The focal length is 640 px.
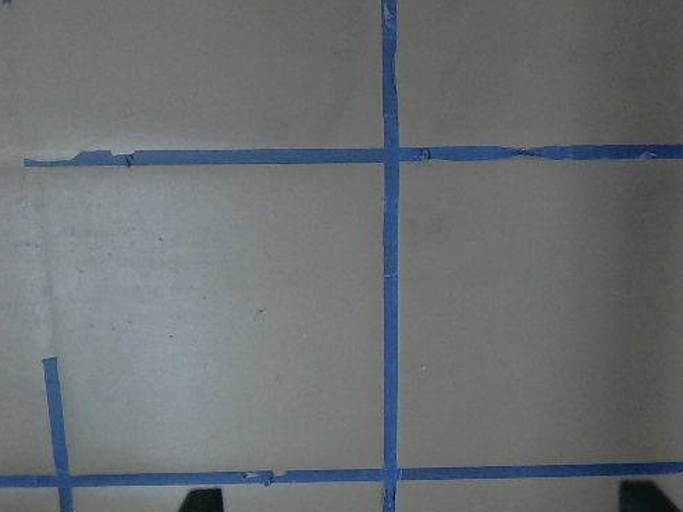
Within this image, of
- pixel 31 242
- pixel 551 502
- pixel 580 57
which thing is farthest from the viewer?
pixel 551 502

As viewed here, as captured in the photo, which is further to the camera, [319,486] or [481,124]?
[319,486]

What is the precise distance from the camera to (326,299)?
0.465 m

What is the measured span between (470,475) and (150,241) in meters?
0.295

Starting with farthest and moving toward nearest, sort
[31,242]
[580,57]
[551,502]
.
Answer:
[551,502]
[31,242]
[580,57]

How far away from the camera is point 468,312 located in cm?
46.5

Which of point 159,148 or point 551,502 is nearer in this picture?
point 159,148

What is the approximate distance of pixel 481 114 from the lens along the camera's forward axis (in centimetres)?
43.9

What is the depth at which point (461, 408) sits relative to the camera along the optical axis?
479 millimetres

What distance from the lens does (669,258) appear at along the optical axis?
455 millimetres

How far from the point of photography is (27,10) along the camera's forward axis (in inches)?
17.05

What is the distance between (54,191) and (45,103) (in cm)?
5.9

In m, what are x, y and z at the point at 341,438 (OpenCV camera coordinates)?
(0.000, 0.138, 0.485)

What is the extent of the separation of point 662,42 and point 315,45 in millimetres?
236

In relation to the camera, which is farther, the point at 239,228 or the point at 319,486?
the point at 319,486

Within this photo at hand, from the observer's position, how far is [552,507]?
19.39 inches

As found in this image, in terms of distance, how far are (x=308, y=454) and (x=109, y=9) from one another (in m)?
0.342

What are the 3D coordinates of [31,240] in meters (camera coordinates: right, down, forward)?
(-0.217, -0.011, 0.461)

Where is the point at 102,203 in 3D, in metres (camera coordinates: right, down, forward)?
(-0.166, -0.036, 0.455)

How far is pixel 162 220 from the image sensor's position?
0.457m

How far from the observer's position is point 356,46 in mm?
433

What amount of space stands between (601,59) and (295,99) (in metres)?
0.210

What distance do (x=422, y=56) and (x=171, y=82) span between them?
0.556 feet
